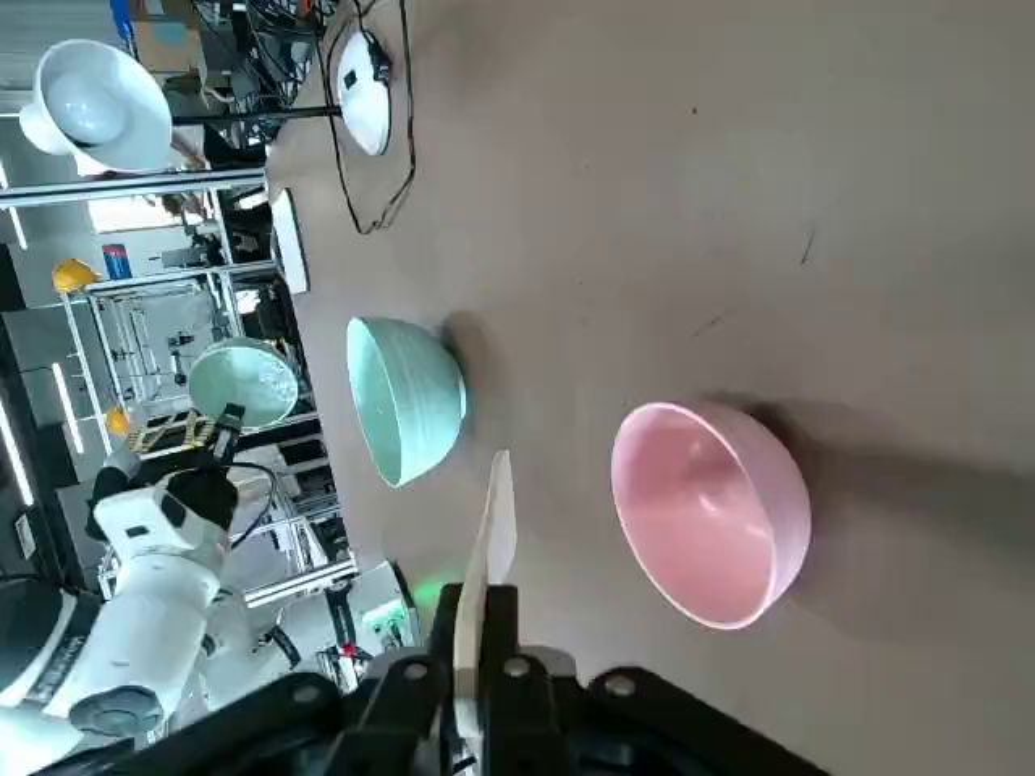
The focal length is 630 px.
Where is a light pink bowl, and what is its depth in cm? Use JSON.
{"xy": [709, 492], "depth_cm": 36.4}
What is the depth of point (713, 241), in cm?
33.5
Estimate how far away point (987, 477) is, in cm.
23.9
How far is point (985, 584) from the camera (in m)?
0.249
